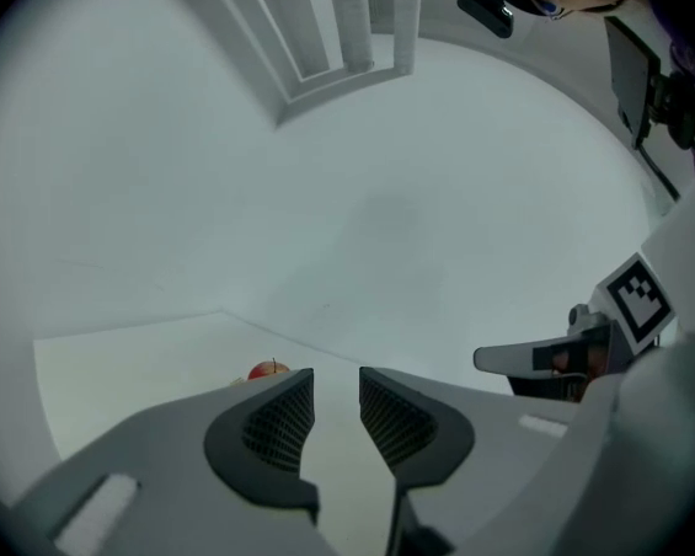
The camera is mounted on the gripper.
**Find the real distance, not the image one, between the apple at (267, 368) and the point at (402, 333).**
The Euclidean distance from the apple at (267, 368) to the point at (402, 333) measures 0.42 meters.

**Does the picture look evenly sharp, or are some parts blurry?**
Some parts are blurry, especially the gripper parts closest to the camera near the bottom edges.

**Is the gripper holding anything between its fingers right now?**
No, the gap between its fingers is empty.

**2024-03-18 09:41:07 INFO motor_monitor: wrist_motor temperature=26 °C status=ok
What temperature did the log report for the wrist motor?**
26 °C

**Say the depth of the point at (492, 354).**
The estimated depth of the point at (492, 354) from the camera is 0.15 meters.

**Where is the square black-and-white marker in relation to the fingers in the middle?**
To the right of them

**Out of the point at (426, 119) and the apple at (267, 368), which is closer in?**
Of the point at (426, 119) and the apple at (267, 368), the one in front from the camera's view is the apple at (267, 368).

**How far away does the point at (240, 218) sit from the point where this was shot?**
The distance between the camera and the point at (240, 218) comes out to 0.66 meters.

